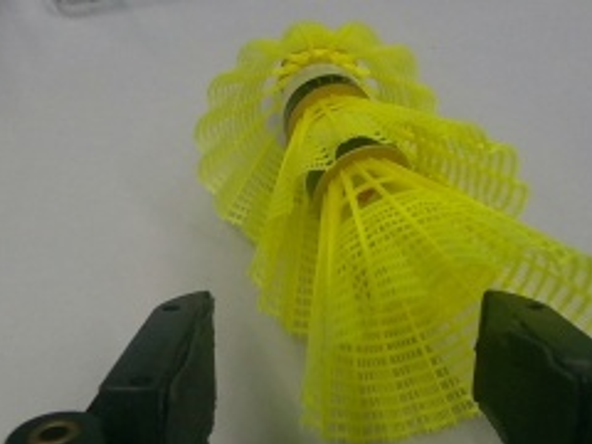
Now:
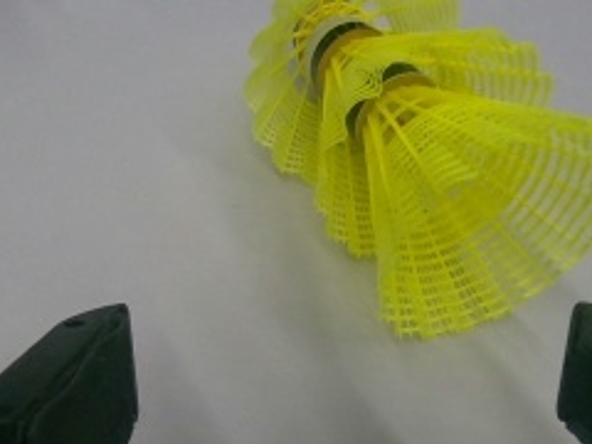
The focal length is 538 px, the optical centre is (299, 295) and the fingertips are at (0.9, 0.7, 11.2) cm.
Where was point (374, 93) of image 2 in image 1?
[327, 167]
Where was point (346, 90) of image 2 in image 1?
[304, 154]
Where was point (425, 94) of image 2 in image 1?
[395, 174]
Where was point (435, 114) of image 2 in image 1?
[398, 203]
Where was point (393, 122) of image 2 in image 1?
[353, 199]
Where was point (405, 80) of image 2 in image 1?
[376, 152]
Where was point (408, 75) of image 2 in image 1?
[380, 147]
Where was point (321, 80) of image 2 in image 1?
[291, 129]
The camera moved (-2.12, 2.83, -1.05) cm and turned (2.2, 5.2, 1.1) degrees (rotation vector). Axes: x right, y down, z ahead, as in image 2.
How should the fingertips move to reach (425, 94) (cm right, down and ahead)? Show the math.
In image 1: (395, 174)
Lens distortion: small
Without the rotation = (395, 174) rotated by (-2.2, -5.2, -1.1) degrees = (343, 196)
Parallax in y = 196 - 94 = 102 px
Pixels from centre = 196 - 295 = -99 px
Depth = (focal length * move down - pixels from centre * move ahead) / parallax = (538 * 2.83 - (-99) * (-1.05)) / 102 = (1522.54 - 103.95) / 102 = 1418.59 / 102 = 13.9 cm
Right of the camera = (x - centre x) * depth / focal length = (425 - 299) * 13.9 / 538 = 3.3 cm
Down from the camera = (y - centre y) * depth / focal length = (94 - 295) * 13.9 / 538 = -5.2 cm
Offset = (right, down, depth) - fingertips = (3.3, -5.2, 13.9) - (0.9, 0.7, 11.2) = (2.4, -5.9, 2.7) cm
Would the fingertips close on that exact spot? no
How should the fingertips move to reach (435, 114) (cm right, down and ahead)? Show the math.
In image 1: (398, 203)
Lens distortion: small
Without the rotation = (398, 203) rotated by (-2.2, -5.2, -1.1) degrees = (346, 224)
Parallax in y = 224 - 114 = 110 px
Pixels from centre = 224 - 295 = -71 px
Depth = (focal length * move down - pixels from centre * move ahead) / parallax = (538 * 2.83 - (-71) * (-1.05)) / 110 = (1522.54 - 74.55) / 110 = 1447.99 / 110 = 13.2 cm
Right of the camera = (x - centre x) * depth / focal length = (435 - 299) * 13.2 / 538 = 3.3 cm
Down from the camera = (y - centre y) * depth / focal length = (114 - 295) * 13.2 / 538 = -4.4 cm
Offset = (right, down, depth) - fingertips = (3.3, -4.4, 13.2) - (0.9, 0.7, 11.2) = (2.4, -5.1, 2.0) cm
Would the fingertips close on that exact spot? no
